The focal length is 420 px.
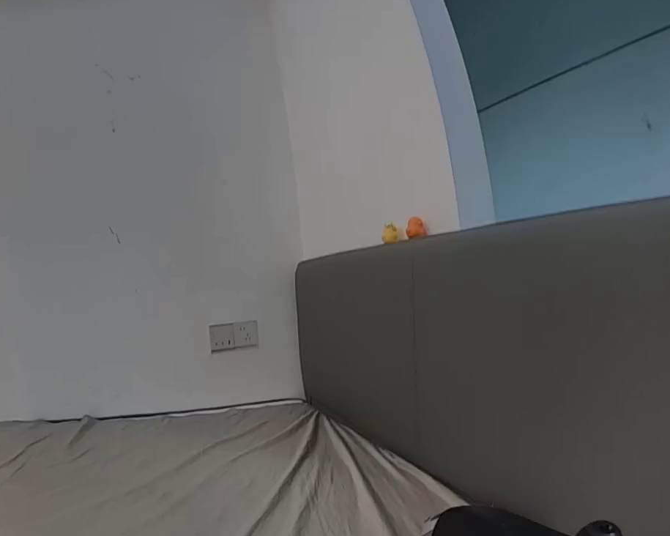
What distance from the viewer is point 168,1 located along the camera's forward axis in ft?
4.63

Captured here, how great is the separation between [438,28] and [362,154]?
397 mm

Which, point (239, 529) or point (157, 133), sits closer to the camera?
point (239, 529)

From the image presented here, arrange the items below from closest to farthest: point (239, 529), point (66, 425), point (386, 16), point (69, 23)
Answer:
point (239, 529)
point (386, 16)
point (66, 425)
point (69, 23)

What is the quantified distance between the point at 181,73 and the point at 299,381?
4.160 ft

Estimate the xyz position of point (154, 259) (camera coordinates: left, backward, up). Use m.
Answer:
(0.617, -1.335, 0.037)

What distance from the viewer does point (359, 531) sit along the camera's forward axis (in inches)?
25.06

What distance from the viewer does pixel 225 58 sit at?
1.50 meters

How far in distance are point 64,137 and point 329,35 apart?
0.97m

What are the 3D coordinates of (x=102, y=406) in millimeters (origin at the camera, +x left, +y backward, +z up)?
(790, -1219, -482)

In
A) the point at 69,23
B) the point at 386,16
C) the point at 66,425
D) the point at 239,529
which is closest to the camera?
the point at 239,529

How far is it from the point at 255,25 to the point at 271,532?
1762 millimetres

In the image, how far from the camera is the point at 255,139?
1524 mm

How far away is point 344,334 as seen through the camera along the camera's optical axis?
1.17 metres

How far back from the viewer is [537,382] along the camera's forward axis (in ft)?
1.90

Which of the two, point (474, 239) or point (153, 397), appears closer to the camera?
point (474, 239)

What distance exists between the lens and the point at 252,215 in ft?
4.92

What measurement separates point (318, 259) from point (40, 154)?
1041 mm

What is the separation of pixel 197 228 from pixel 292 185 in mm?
404

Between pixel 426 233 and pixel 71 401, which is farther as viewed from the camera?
pixel 71 401

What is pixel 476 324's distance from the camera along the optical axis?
696 millimetres

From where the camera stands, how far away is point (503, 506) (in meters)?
0.61

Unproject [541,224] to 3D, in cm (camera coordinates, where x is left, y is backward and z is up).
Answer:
(-31.3, -59.0, 6.9)
